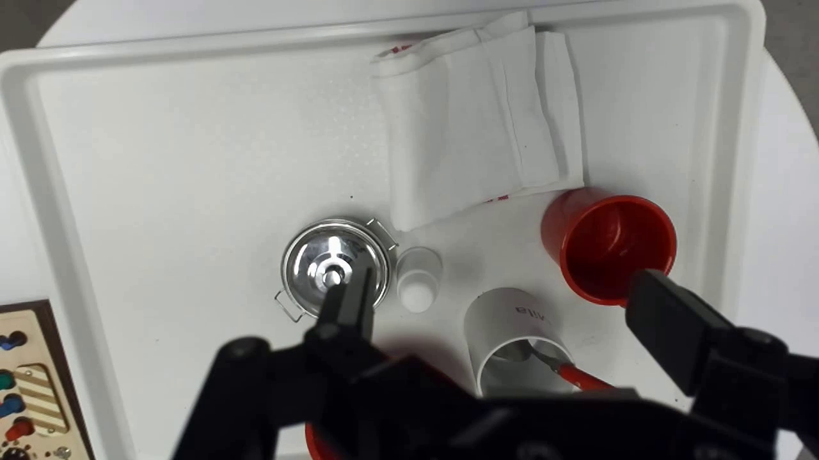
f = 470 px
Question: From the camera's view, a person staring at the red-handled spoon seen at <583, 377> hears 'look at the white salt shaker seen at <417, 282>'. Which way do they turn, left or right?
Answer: left

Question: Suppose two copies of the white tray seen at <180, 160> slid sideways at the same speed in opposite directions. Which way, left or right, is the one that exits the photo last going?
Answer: right

